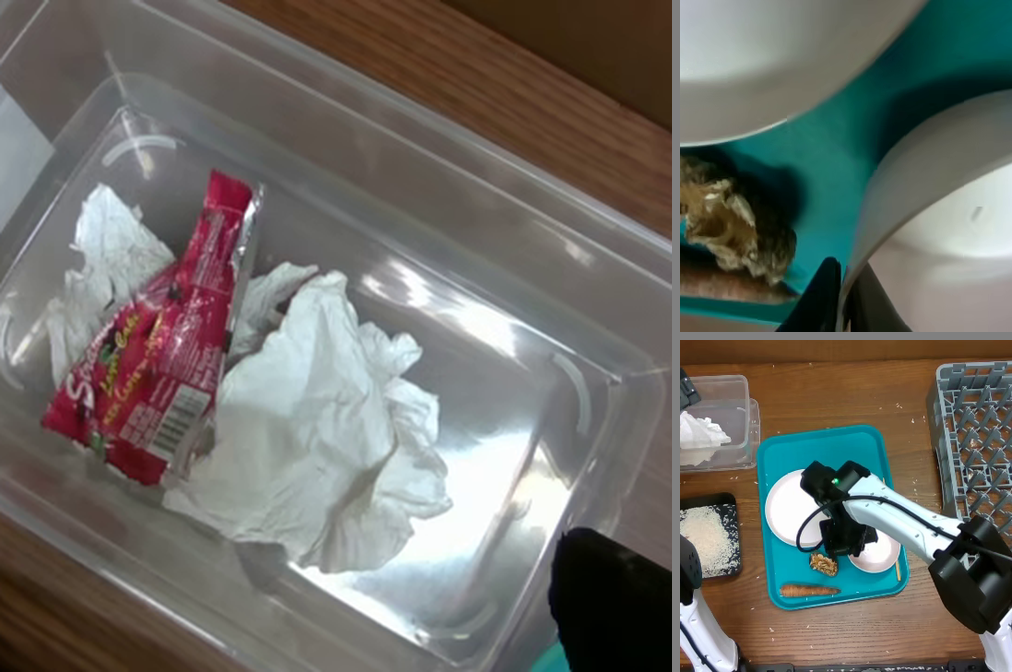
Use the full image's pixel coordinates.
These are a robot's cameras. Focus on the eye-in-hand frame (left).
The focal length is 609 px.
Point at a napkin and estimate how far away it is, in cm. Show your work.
Position in the image: (318, 430)
Endpoints: (254, 541), (417, 345)
Span in pixels = √((417 − 254)² + (541 − 345)²) = 255 px
True span ≈ 11.5 cm
Distance from the camera = focal length × true span ÷ span in pixels = 609 × 11.5 ÷ 255 = 27.5 cm
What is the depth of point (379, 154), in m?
0.24
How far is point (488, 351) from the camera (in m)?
0.30
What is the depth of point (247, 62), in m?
0.23
